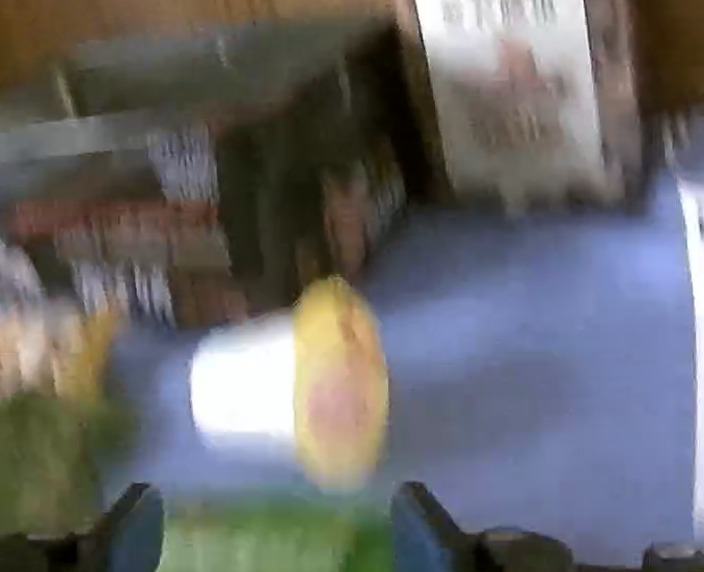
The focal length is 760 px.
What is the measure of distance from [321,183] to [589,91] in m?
0.104

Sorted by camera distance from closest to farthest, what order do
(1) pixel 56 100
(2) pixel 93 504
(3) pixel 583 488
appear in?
(3) pixel 583 488 → (2) pixel 93 504 → (1) pixel 56 100

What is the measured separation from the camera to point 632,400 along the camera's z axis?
0.203 m

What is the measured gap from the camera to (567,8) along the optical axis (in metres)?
0.254

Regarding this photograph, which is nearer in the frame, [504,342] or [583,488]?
[583,488]

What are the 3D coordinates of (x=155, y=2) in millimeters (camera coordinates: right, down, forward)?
(-110, -164, 414)

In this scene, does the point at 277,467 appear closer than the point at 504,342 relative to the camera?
Yes

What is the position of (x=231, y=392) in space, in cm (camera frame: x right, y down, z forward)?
(-3.2, 2.9, 20.4)

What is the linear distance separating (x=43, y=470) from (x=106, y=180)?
0.326 feet

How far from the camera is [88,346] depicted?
0.852 feet

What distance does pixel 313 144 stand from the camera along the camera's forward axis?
25.2cm

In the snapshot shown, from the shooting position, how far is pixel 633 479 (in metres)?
0.179

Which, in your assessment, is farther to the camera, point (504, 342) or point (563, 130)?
point (563, 130)

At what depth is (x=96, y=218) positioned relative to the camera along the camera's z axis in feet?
0.867

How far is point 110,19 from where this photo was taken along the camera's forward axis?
0.428 metres

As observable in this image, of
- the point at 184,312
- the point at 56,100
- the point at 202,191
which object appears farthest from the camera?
the point at 56,100

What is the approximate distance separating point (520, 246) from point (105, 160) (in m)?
0.150

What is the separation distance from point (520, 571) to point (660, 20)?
311 millimetres

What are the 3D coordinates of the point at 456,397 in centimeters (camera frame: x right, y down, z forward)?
(3.0, 3.2, 22.2)

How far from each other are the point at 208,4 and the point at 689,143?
26.3 centimetres

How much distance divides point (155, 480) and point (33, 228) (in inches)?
4.80

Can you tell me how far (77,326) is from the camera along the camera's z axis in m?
0.265

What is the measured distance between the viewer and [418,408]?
222 mm
